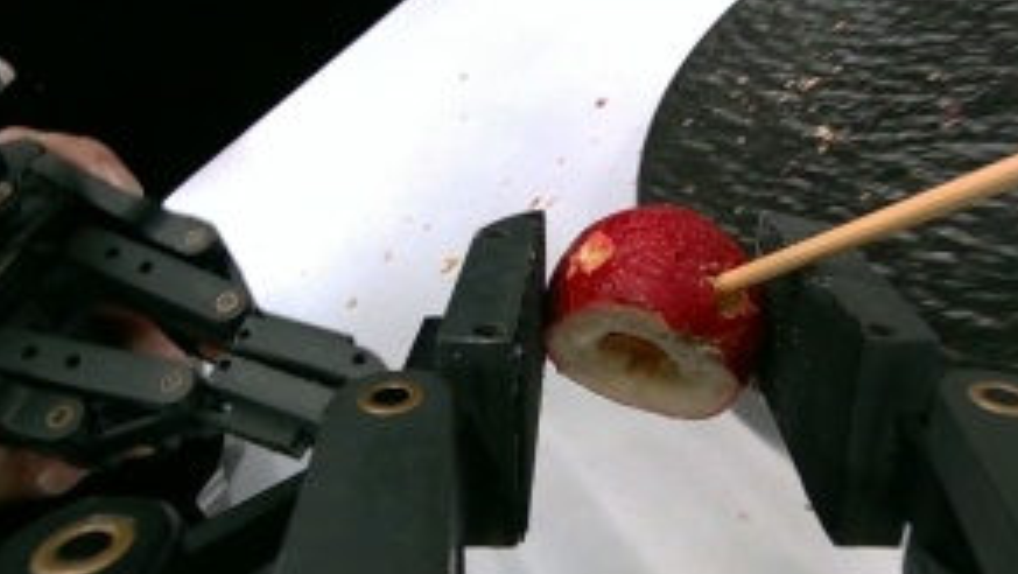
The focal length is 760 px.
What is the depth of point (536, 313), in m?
0.093
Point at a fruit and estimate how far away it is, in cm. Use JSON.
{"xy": [652, 337], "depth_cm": 9.5}
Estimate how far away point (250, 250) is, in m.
0.405
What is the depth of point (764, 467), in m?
0.183
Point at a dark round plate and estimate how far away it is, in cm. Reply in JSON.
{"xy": [995, 12], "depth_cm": 22.4}
